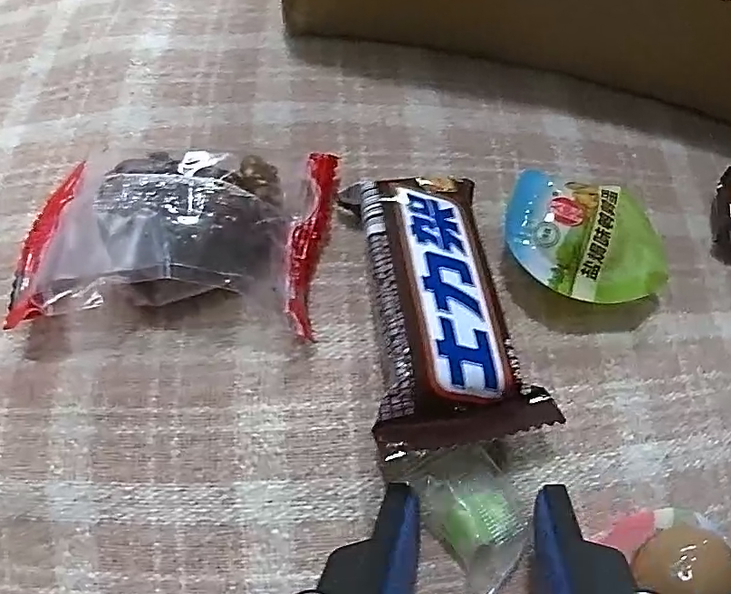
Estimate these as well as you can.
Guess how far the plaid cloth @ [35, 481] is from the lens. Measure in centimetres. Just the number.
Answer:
11.5
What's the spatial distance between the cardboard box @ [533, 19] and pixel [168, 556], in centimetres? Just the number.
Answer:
19.2
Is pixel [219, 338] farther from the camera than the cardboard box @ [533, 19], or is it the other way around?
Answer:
cardboard box @ [533, 19]
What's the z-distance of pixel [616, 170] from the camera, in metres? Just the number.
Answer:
0.176
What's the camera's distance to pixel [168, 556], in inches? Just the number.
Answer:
4.4
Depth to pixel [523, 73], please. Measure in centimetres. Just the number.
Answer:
19.2
